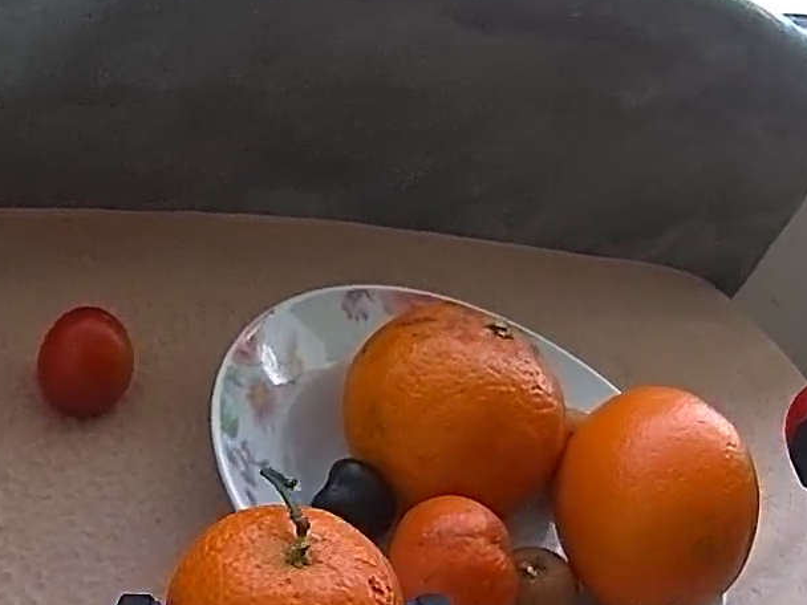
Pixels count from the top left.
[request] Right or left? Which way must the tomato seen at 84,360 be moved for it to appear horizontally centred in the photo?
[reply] Right
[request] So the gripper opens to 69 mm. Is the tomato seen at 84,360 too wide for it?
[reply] No
